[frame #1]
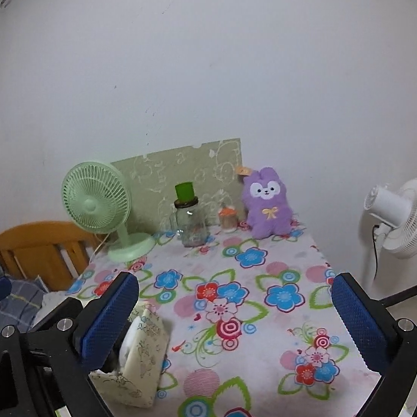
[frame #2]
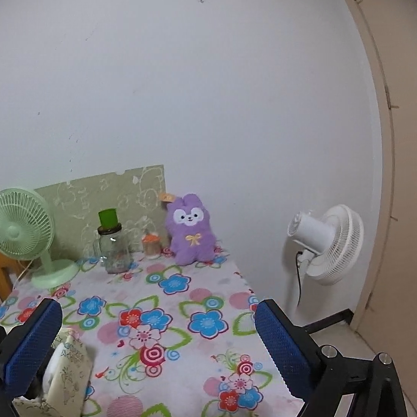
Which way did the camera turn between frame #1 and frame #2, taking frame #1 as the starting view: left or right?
Right.
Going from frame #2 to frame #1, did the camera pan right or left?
Left.
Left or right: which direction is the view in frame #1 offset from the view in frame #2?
Left.
